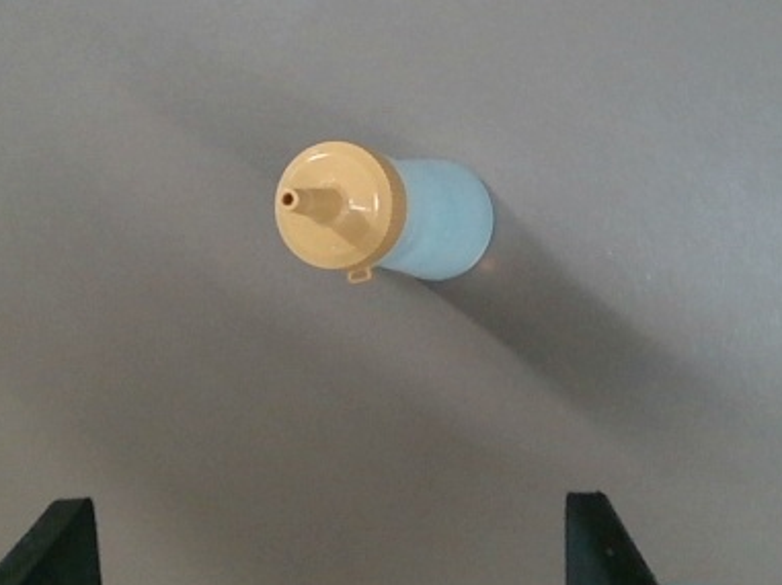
Prompt: what in-plane offset gets the end effector aligned with the bottle at (x=382, y=216) in the wrist cam view
Use metres. No need to be exact.
Response: 0.01 metres to the right, then 0.04 metres up

Prompt: How far does the hand have to reach forward to get level with the bottle at (x=382, y=216)? Use metres. No need to be exact.
Response: 0.16 metres

